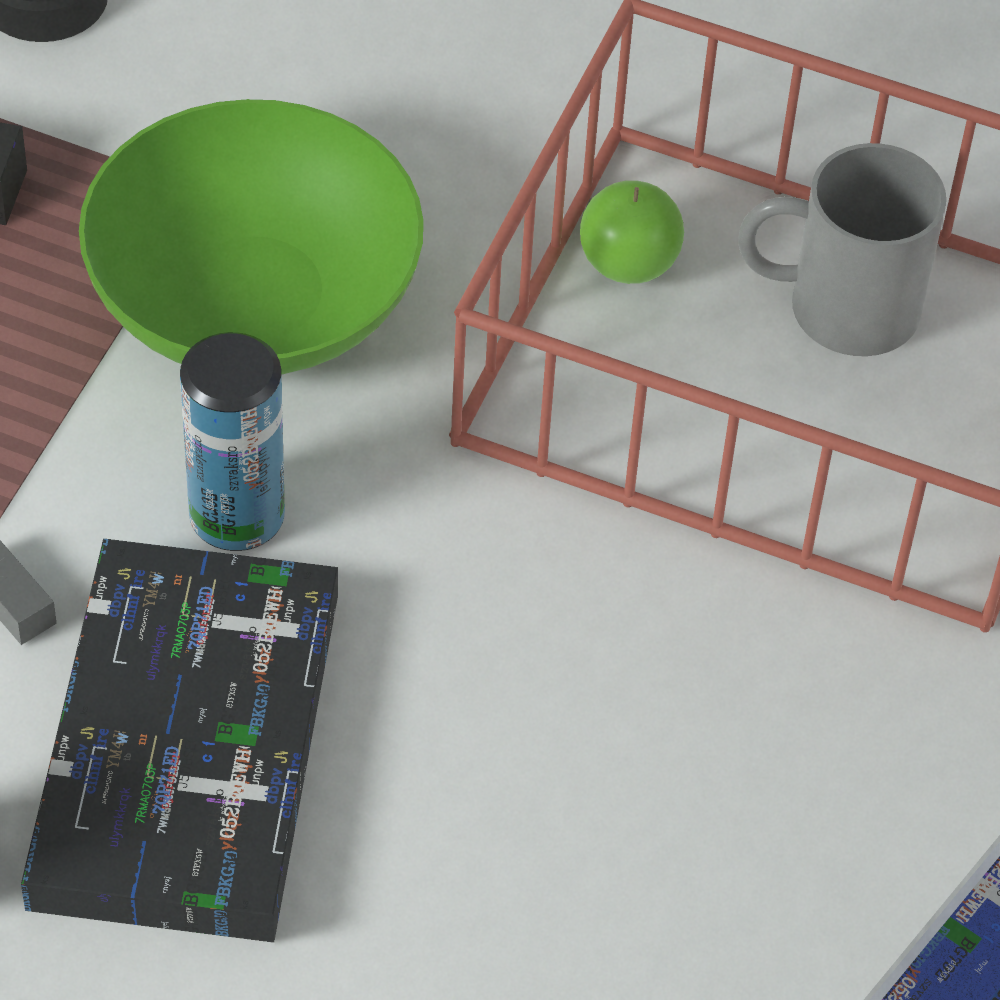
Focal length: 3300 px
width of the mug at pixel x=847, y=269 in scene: 0.12 m
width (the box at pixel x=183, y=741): 0.13 m
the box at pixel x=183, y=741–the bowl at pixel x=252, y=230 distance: 0.37 m
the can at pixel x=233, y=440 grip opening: 0.05 m
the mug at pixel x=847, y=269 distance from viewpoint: 1.86 m
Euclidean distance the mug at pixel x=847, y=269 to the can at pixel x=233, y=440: 0.37 m
